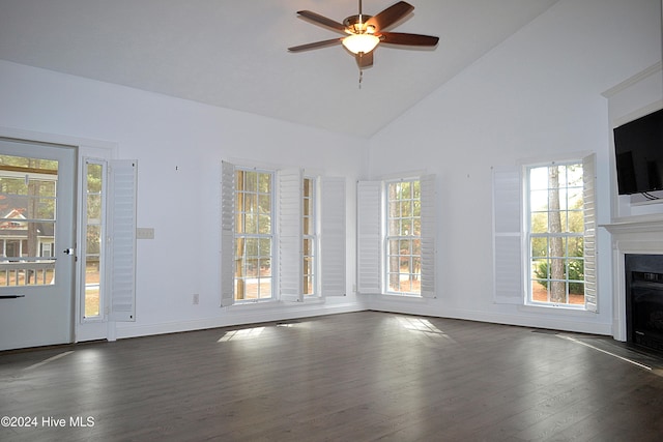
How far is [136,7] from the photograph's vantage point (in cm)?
466

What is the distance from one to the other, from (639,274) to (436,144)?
3.29 meters

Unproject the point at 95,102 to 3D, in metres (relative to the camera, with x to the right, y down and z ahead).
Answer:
(-2.61, -1.31, 5.46)

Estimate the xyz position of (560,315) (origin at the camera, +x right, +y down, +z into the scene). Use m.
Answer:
(2.88, 1.19, 6.19)

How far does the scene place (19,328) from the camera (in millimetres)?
4949

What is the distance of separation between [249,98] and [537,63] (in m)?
3.83

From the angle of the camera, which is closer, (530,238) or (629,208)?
(629,208)

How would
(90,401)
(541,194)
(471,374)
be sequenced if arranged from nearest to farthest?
1. (90,401)
2. (471,374)
3. (541,194)

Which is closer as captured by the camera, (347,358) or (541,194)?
(347,358)

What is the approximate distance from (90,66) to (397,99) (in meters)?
4.20

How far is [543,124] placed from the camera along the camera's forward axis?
6.43 metres

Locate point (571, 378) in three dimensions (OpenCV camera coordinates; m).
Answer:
(1.90, 1.25, 3.90)

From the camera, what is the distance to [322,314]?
7.47 m

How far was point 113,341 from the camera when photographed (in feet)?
17.8

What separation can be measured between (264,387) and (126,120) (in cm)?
365

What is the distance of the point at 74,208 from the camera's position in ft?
17.5

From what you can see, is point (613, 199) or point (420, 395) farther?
point (613, 199)

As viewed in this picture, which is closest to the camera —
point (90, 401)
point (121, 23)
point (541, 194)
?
point (90, 401)

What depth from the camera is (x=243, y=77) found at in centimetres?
605

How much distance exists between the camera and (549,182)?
648cm

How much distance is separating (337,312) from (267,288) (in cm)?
131

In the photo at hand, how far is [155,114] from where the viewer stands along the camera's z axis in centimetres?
589

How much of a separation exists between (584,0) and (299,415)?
19.8 ft
